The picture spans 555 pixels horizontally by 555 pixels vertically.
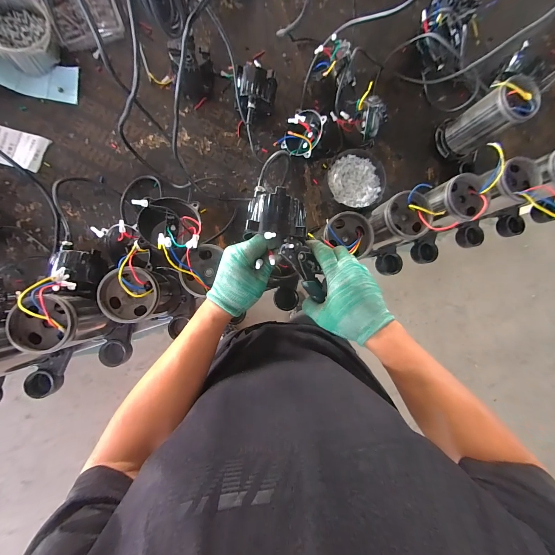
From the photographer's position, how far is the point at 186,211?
432mm

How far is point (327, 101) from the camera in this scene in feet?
2.102

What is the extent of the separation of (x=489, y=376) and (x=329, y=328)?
1853 mm

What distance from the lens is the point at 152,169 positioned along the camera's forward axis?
0.590 m

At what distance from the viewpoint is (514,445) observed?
0.308 m

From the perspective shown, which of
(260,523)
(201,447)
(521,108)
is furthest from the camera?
(521,108)

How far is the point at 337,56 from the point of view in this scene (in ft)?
1.945

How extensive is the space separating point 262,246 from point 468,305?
66.38 inches

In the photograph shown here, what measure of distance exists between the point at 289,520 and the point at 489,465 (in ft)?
0.834

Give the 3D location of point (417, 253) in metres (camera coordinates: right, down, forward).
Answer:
(0.353, -0.059, 0.649)

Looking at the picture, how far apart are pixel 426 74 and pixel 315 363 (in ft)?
2.626

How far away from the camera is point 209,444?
0.243 meters

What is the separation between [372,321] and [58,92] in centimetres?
80.9

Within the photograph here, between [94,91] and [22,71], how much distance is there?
0.431 ft

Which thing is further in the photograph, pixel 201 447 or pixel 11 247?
pixel 11 247

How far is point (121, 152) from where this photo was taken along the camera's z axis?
59.3cm

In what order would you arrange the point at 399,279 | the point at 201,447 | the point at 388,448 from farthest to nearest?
1. the point at 399,279
2. the point at 201,447
3. the point at 388,448

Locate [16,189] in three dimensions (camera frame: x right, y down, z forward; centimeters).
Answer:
(-57.3, -19.4, 56.7)

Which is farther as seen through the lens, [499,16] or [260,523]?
[499,16]

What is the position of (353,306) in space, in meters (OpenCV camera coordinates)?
(0.106, 0.040, 0.359)

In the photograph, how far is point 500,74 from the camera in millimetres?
674

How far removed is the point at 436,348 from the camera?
1.552m

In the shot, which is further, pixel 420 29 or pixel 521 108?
pixel 420 29
